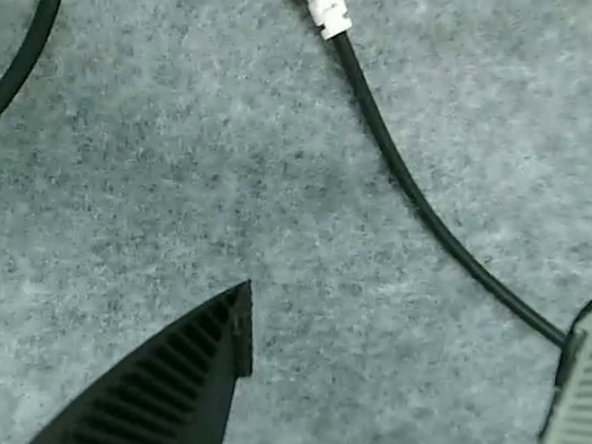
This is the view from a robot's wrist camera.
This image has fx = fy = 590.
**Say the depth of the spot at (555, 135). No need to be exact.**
160 millimeters

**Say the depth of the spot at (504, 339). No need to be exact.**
166 millimeters

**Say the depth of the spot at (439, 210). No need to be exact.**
163 millimeters

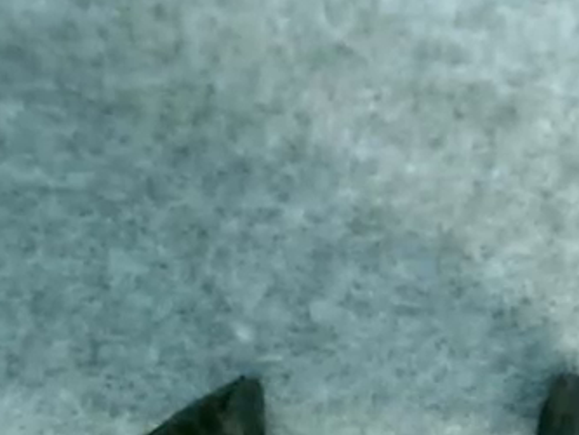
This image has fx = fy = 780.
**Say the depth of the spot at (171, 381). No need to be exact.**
117 millimeters

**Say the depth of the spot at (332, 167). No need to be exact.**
106 millimeters

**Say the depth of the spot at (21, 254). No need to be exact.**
113 millimeters

